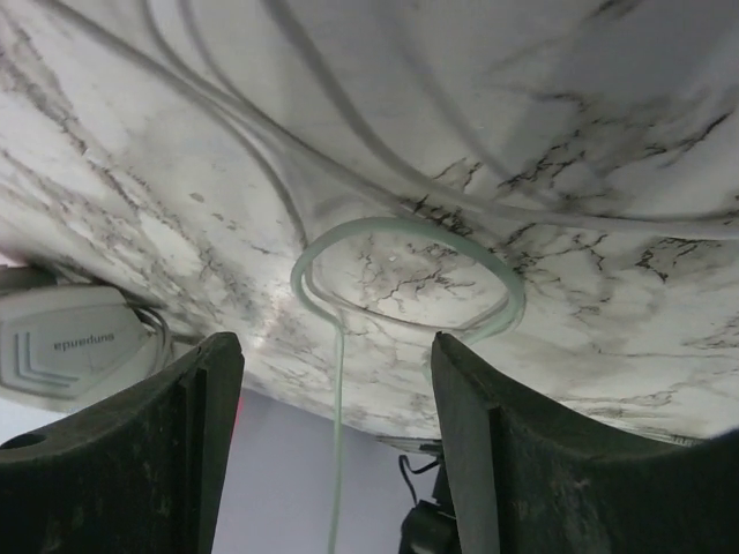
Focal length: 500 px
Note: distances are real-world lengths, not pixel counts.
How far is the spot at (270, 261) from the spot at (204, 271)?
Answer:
roughly 65mm
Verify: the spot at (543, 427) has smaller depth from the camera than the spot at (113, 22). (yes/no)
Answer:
yes
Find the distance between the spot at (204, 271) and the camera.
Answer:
roughly 252mm
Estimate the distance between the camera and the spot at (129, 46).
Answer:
roughly 106mm
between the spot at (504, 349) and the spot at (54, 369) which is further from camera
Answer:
the spot at (54, 369)
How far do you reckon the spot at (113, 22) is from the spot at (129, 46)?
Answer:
roughly 6mm
